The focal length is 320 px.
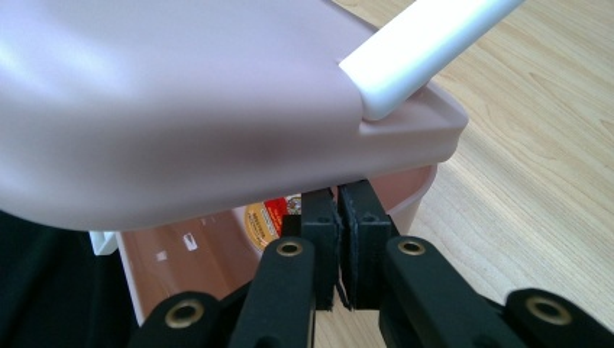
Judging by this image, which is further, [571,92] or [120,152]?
[571,92]

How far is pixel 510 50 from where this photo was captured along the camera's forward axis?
341 mm

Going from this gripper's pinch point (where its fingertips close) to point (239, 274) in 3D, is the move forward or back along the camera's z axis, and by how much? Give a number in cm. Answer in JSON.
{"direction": "forward", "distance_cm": 14.2}

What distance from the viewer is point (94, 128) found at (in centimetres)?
5.4

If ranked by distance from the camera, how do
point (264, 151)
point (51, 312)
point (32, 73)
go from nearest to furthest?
point (32, 73)
point (264, 151)
point (51, 312)

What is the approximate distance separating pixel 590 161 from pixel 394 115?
266 mm

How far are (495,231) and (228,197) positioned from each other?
24.8cm

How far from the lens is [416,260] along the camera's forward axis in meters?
0.068

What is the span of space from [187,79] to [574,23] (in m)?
0.447

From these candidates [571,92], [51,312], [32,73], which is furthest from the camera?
[571,92]

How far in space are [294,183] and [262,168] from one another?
0.040 ft

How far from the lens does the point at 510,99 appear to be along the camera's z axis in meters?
0.309

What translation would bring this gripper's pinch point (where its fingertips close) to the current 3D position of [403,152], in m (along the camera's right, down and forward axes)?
(0.027, -0.014, 0.005)

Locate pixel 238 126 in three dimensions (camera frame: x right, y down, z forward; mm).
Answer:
(-15, -10, 67)

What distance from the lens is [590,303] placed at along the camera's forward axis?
0.218 m

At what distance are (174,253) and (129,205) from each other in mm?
203

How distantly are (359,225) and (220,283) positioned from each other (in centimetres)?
20.4

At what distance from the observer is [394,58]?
86 millimetres

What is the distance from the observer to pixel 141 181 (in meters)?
0.062

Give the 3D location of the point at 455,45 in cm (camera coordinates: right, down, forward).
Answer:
(4.1, -3.5, 8.6)

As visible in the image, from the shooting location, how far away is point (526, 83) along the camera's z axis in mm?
316

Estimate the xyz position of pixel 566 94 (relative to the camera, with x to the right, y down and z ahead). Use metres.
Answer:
(0.251, -0.076, 0.301)

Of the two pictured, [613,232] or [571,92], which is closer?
[613,232]

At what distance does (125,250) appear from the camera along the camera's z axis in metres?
0.209

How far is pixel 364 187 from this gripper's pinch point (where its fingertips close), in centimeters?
1.7

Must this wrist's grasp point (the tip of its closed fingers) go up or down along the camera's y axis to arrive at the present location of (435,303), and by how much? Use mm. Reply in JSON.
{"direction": "down", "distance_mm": 17}

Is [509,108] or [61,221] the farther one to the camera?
[509,108]
